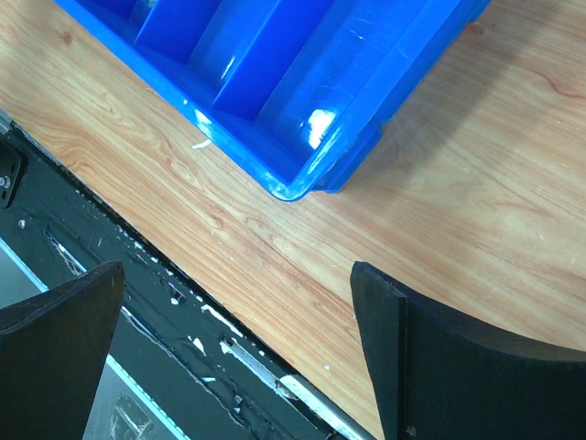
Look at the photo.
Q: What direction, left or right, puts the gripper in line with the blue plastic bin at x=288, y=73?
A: right
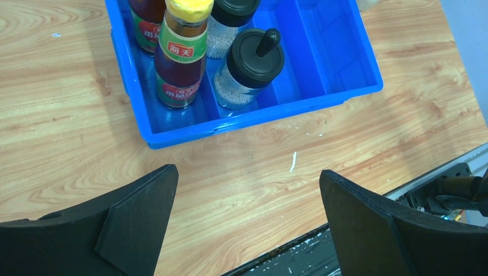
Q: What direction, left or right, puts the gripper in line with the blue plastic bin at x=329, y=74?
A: right
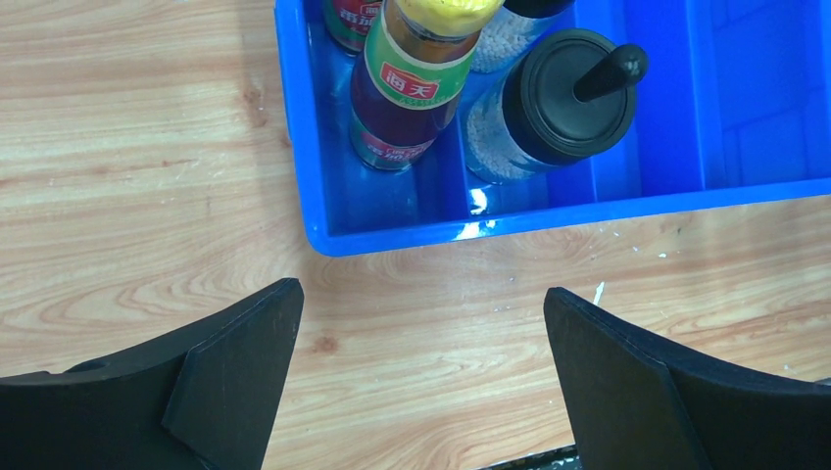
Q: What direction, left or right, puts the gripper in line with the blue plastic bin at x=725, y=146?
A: right
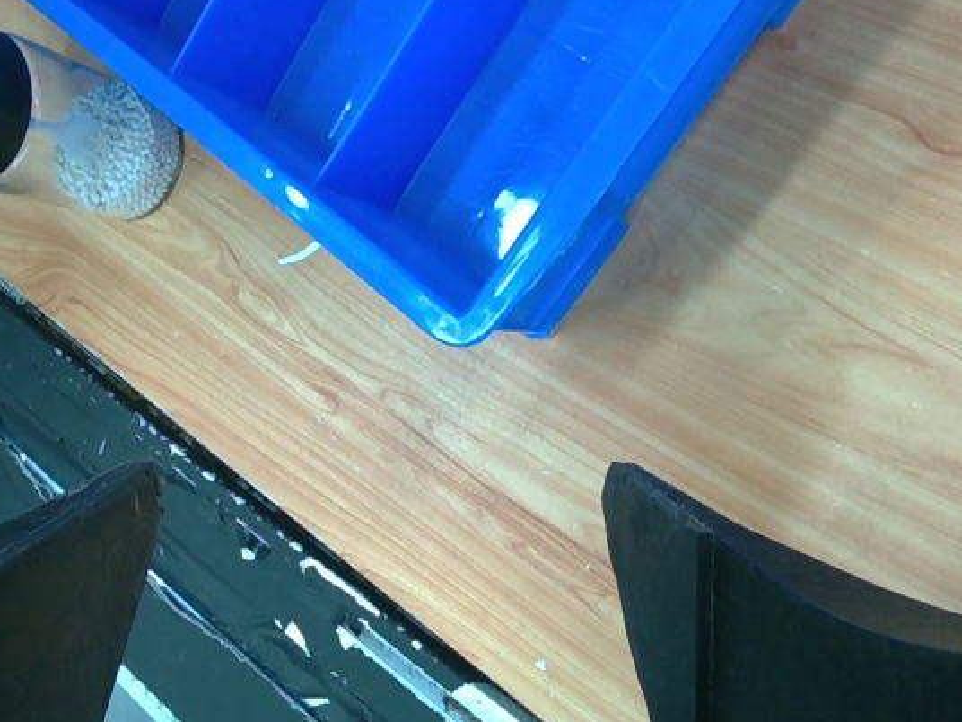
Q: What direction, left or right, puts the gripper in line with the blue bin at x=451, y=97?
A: right
